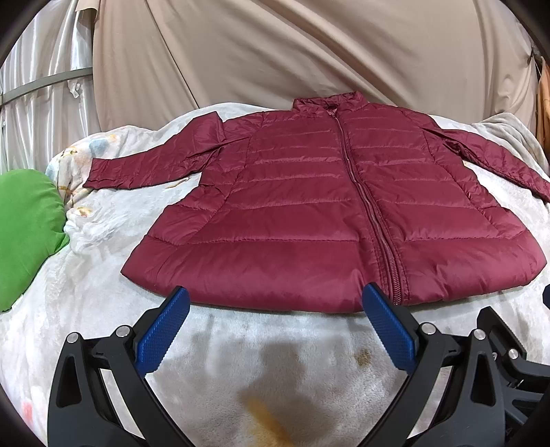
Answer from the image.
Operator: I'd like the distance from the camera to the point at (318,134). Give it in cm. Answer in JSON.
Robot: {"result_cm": 38.8}
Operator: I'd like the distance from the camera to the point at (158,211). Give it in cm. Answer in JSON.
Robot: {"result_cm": 31.1}
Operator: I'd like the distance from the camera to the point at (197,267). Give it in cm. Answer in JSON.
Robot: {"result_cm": 17.0}
